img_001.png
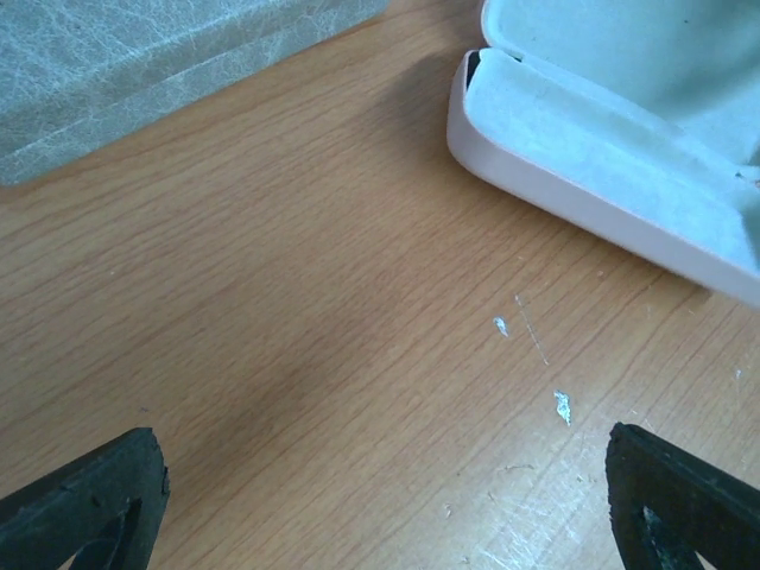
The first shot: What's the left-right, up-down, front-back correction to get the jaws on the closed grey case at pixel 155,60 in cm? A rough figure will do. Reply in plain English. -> Approximately 6 cm left, 8 cm up and 7 cm forward.
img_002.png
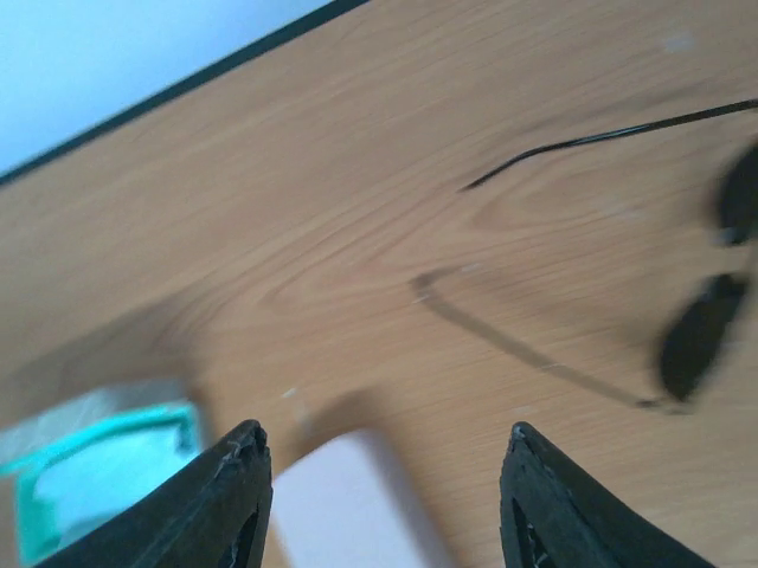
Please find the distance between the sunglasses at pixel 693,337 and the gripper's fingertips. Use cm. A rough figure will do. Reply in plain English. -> 21 cm.
